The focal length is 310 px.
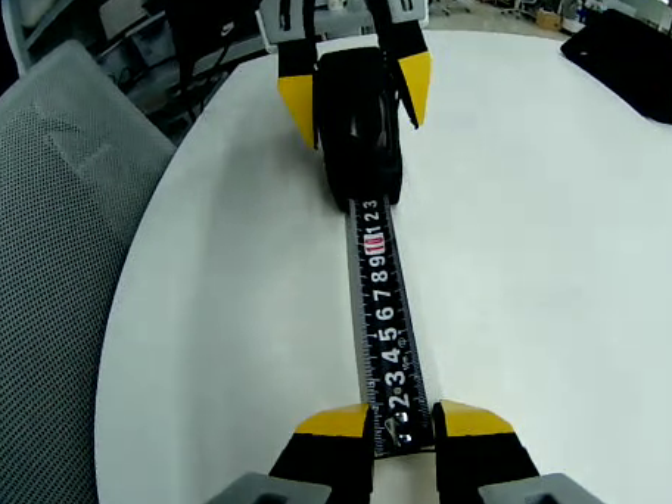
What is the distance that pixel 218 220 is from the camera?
217mm

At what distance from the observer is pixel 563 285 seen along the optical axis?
135 millimetres

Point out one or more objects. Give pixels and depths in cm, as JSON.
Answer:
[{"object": "pale blade", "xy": [383, 324], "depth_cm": 13.5}]

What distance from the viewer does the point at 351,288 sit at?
15.9cm

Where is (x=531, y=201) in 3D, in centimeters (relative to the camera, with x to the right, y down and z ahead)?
(12.5, -3.5, 17.3)

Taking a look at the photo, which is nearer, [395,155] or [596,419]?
[596,419]

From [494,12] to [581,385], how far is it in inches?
205.97

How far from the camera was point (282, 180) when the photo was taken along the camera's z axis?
22.8 centimetres

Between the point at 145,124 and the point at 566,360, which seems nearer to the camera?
the point at 566,360

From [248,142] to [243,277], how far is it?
0.505 ft

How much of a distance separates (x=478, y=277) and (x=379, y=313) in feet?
0.186

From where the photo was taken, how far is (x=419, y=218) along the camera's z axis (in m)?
0.181

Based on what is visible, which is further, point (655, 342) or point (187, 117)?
point (187, 117)

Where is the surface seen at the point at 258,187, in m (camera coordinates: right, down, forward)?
(-0.059, -0.048, 0.228)

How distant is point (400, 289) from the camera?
14.4 cm

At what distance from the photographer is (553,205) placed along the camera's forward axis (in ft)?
0.549

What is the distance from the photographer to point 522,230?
161 millimetres

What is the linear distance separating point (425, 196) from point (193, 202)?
0.181m
